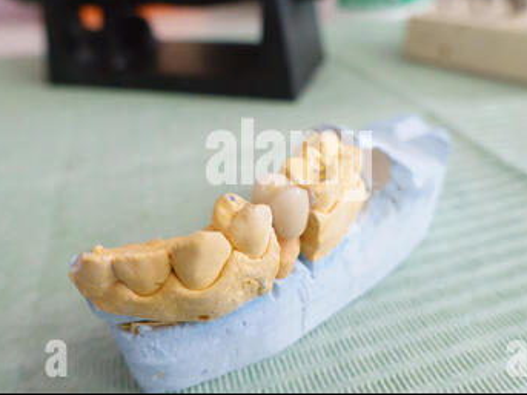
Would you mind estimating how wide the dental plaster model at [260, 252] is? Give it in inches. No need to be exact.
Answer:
Around 1 inch across.
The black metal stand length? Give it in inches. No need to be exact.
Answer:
4 inches or so.
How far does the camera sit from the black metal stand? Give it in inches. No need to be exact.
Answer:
11 inches or so.
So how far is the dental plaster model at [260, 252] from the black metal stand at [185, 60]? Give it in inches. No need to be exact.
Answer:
Around 7 inches.
